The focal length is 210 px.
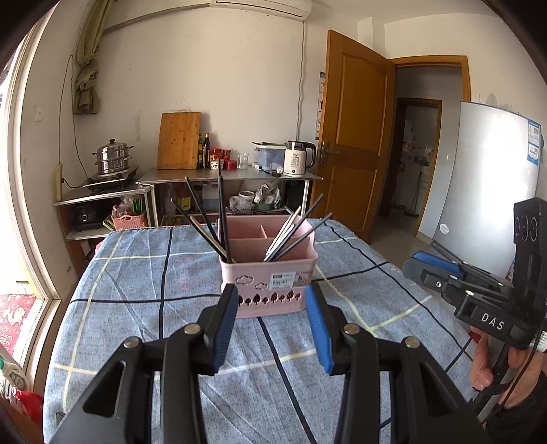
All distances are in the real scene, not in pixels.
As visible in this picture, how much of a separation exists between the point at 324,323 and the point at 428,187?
3.122 m

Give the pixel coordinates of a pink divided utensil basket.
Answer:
(267,273)

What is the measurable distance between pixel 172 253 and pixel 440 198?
9.894ft

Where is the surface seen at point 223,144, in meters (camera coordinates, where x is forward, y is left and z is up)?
(1.516, 0.367, 0.708)

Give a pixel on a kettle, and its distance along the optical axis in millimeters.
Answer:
(297, 162), 1309 millimeters

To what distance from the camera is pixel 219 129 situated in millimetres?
1451

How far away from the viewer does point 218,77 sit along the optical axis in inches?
49.29

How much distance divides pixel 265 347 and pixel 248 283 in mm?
99

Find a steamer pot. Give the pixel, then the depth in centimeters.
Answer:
(111,157), 97.4 centimeters

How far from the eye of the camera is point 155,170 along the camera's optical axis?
1.316 metres

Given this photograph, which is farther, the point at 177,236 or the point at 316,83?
the point at 316,83

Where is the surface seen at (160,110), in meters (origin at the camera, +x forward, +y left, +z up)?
(1.219, 0.830, 0.937)

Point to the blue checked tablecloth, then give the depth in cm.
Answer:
(137, 307), 30.3 cm

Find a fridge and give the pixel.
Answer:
(496, 178)

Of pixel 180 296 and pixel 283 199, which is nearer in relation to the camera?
pixel 180 296

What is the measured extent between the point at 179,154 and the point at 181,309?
1.371 m

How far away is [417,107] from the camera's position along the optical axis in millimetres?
2245

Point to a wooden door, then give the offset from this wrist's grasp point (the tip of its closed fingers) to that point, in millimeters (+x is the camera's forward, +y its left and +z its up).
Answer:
(352,137), offset (1327, -655, 815)

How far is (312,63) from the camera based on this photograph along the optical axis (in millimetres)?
1389

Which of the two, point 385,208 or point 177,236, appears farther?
point 385,208

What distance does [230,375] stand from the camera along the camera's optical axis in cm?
22.8

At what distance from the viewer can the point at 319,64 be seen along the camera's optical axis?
1403 mm

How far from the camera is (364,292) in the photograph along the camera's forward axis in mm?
400
